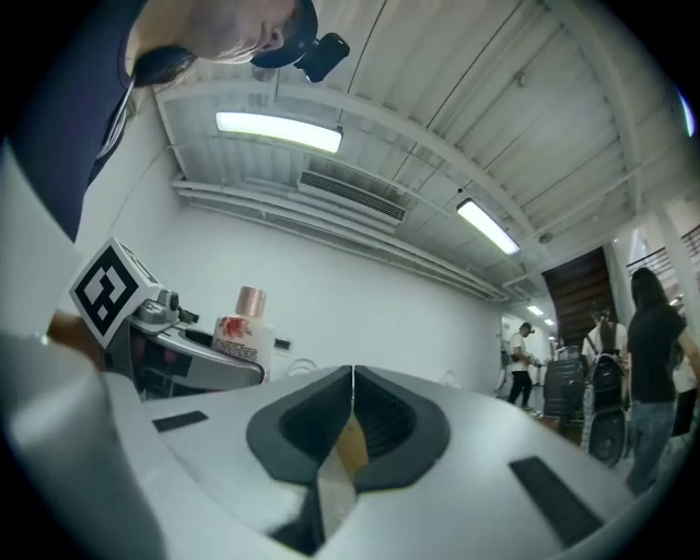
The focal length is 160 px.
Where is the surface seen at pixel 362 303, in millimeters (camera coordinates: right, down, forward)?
(147, 324, 2253)

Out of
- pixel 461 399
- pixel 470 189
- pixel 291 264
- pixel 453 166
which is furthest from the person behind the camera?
pixel 291 264

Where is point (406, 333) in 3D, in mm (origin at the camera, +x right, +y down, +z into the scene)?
(801, 781, 2302)

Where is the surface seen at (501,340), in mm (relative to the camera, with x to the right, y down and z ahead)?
(3571, 1449, 2998)

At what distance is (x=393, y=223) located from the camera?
2.006 meters

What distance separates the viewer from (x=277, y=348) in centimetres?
174.0

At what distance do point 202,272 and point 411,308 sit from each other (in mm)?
3033

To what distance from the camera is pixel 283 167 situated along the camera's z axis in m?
1.689

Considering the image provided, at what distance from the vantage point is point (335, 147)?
3.829ft

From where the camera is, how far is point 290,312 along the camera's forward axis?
1.936 meters

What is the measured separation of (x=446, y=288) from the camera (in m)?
2.862

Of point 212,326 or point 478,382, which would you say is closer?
point 212,326

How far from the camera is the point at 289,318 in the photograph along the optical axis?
6.250 feet

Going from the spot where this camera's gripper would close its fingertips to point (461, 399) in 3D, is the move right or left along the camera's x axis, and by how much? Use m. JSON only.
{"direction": "right", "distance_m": 0.067}

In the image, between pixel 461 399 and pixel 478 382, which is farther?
pixel 478 382

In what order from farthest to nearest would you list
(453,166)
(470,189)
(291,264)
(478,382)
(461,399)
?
1. (478,382)
2. (291,264)
3. (470,189)
4. (453,166)
5. (461,399)

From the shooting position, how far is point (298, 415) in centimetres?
7.0

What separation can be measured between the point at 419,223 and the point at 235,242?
259.3 centimetres

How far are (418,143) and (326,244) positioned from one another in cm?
170.4

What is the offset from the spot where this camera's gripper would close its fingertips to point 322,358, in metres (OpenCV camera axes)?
(-0.354, 0.891, 1.758)

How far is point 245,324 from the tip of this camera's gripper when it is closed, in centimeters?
10.8

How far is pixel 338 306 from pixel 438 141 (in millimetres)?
2070

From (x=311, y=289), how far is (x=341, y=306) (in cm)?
46.3

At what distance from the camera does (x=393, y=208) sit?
1.830 meters

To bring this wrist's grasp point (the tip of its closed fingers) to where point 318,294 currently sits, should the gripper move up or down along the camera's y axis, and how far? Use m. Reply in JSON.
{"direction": "down", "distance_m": 0.138}

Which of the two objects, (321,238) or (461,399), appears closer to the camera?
(461,399)

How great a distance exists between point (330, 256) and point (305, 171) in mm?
1163
